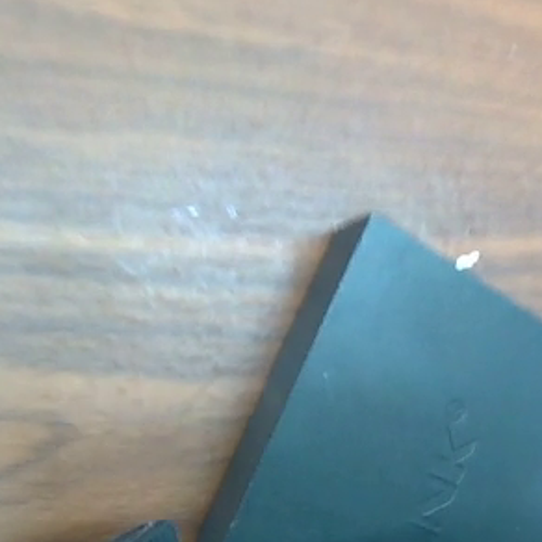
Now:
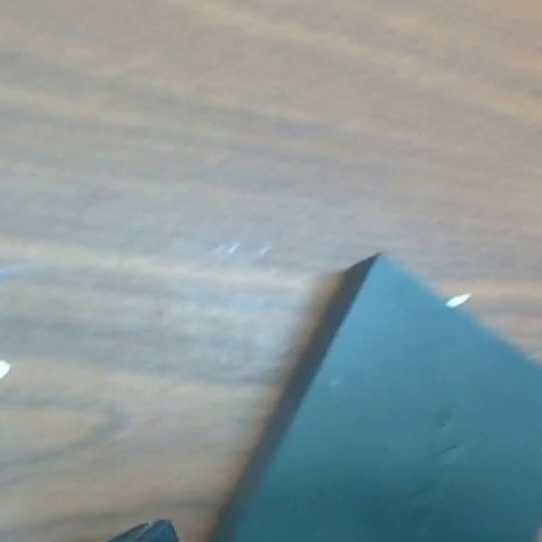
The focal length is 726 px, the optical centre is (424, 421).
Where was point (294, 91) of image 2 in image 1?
[257, 6]
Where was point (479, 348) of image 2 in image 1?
[497, 321]
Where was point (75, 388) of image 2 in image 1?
[7, 398]
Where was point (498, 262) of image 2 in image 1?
[514, 211]
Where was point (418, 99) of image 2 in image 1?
[413, 10]
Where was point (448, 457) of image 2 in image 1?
[463, 455]
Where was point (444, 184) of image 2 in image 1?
[448, 118]
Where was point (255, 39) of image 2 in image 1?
out of view
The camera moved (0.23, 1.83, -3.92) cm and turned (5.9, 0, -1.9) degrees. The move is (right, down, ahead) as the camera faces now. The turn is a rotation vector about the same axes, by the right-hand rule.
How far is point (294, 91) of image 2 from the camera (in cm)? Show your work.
Same point in image 1: (257, 6)
Lens distortion: small
Without the rotation = (257, 6) rotated by (-5.9, 0, 1.9) degrees = (277, 95)
Shift in x = 277 - 294 = -17 px
Pixels from centre = 277 - 424 = -147 px
Depth = (focal length × move right - pixels from centre × move ahead) / shift = (726 × 0.23 - (-147) × (-3.92)) / (-17) = (166.98 - 576.24) / (-17) = -409.26 / (-17) = 24.1 cm
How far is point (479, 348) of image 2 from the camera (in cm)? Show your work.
Same point in image 1: (497, 321)
Lens distortion: small
Without the rotation = (497, 321) rotated by (-5.9, 0, 1.9) degrees = (498, 399)
Shift in y = 399 - 348 = 51 px
Pixels from centre = 399 - 421 = -22 px
Depth = (focal length × move down - pixels from centre × move ahead) / shift = (726 × 1.83 - (-22) × (-3.92)) / 51 = (1328.58 - 86.24) / 51 = 1242.34 / 51 = 24.4 cm
